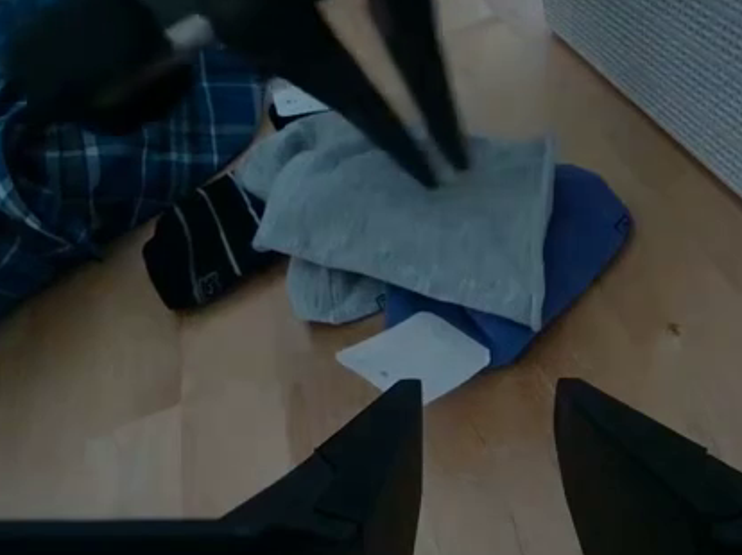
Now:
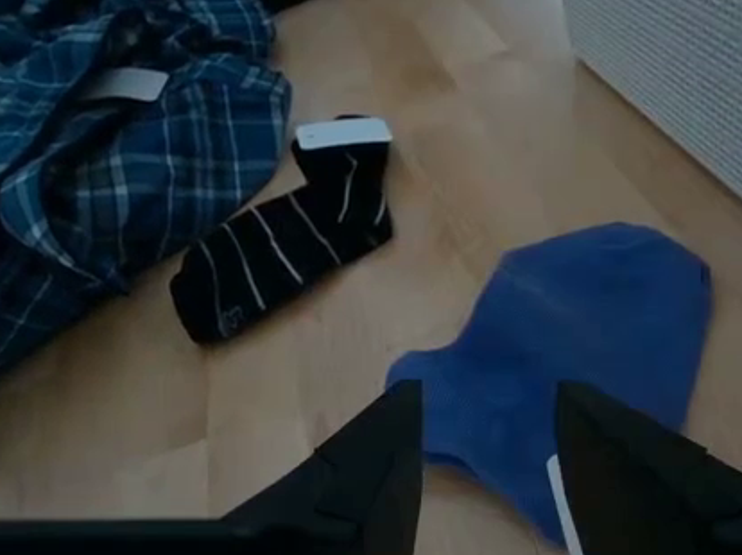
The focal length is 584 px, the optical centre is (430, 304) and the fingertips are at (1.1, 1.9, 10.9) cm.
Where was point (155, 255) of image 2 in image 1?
[128, 220]
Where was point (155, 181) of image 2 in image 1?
[127, 144]
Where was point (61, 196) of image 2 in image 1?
[29, 156]
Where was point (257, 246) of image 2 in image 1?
[233, 211]
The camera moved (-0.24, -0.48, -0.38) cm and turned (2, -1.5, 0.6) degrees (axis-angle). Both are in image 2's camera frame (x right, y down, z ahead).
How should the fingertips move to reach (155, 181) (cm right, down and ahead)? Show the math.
Match in image 1: (127, 144)
Lens distortion: small, but the point shifts too little to triangulate reliably
Depth ≈ 29.7 cm
Right of the camera ≈ -14.2 cm
Down from the camera ≈ -6.3 cm
Offset = (right, down, depth) − fingertips = (-14.2, -6.3, 29.7) − (1.1, 1.9, 10.9) = (-15.3, -8.2, 18.8) cm
Would closing now pinch that exact spot? no
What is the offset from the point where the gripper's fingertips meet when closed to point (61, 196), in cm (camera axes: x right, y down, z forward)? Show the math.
Match in image 1: (29, 156)
Lens distortion: small
With the camera's turn undone = (29, 156) rotated by (-2, 1.5, -0.6) degrees = (53, 184)
Parallax in y = 184 − 196 = -12 px
Pixels from centre = 184 − 304 = -120 px
Depth = (focal length × move down − pixels from centre × move ahead) ÷ parallax = (584 × (-0.48) − (-120) × (-0.38)) ÷ (-12) = (-280.32 − 45.6) ÷ (-12) = -325.92 ÷ (-12) = 27.2 cm
Right of the camera ≈ -17.4 cm
Down from the camera ≈ -5.1 cm
Offset = (right, down, depth) − fingertips = (-17.4, -5.1, 27.2) − (1.1, 1.9, 10.9) = (-18.5, -7.0, 16.3) cm
Would closing now pinch that exact spot? no
